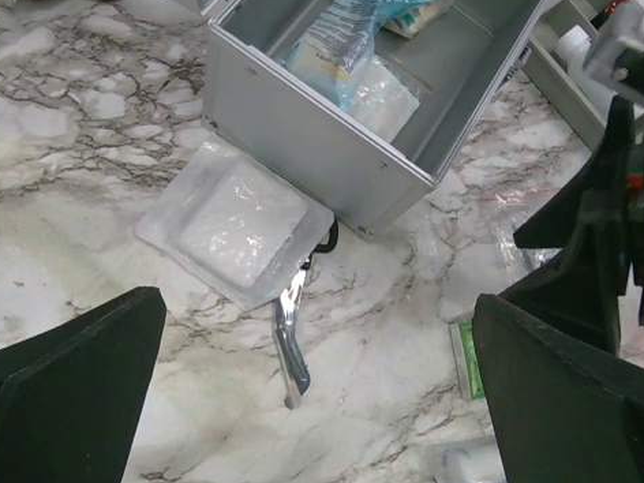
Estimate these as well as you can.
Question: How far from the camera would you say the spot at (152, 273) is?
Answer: 36.9 centimetres

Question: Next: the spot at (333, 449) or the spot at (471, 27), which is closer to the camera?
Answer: The spot at (333, 449)

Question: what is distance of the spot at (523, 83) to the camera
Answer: 49.3 centimetres

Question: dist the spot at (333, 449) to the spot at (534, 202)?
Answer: 26.7 centimetres

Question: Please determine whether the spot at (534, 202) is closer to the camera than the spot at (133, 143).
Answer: No

